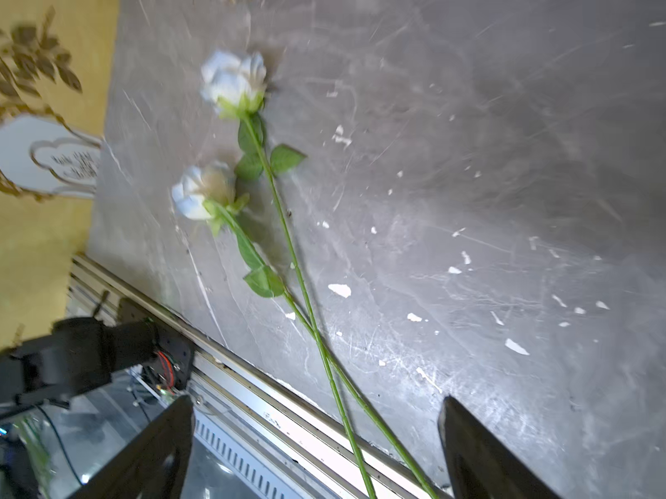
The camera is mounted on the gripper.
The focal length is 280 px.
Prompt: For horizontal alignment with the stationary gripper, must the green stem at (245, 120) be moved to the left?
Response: No.

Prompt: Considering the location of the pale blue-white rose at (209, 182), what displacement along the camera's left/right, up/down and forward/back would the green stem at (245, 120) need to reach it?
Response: Left 3.9 cm / down 7.5 cm / back 1.5 cm.

